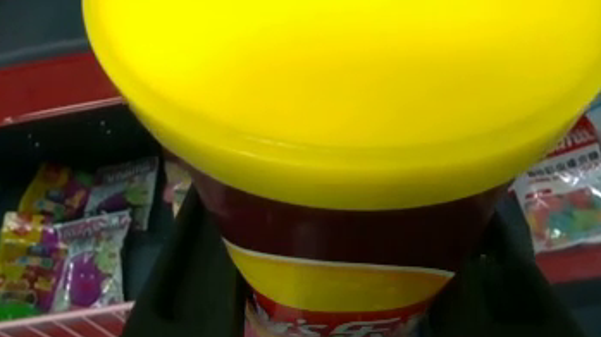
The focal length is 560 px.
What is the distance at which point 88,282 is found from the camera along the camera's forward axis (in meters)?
0.711

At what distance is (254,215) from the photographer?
0.208 feet

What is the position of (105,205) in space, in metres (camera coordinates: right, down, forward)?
(-0.280, 0.055, 0.795)

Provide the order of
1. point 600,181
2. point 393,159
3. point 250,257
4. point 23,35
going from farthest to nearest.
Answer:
point 600,181
point 23,35
point 250,257
point 393,159

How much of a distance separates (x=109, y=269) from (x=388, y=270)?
0.702m

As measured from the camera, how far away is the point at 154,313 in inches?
3.09

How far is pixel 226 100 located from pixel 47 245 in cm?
79.4

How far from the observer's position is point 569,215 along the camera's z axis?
0.671 m

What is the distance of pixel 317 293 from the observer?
77mm

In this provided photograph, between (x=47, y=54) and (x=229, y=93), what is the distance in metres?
0.374

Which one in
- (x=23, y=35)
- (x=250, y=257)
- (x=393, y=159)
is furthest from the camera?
(x=23, y=35)

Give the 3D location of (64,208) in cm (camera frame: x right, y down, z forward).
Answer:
(-34.4, 6.0, 80.1)

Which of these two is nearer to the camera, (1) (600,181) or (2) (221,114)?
(2) (221,114)

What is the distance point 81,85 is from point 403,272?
360 mm

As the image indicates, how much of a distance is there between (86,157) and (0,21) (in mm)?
468

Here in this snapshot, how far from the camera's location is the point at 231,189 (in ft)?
0.198

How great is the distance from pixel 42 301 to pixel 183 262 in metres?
0.726

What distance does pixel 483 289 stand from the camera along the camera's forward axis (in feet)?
0.274

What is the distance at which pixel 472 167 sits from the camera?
2.16 inches

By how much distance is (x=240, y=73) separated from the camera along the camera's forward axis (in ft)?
0.184

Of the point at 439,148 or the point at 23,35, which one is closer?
the point at 439,148

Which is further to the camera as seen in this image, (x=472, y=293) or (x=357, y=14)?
(x=472, y=293)

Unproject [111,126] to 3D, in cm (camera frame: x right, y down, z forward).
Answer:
(-28.4, -6.2, 82.8)
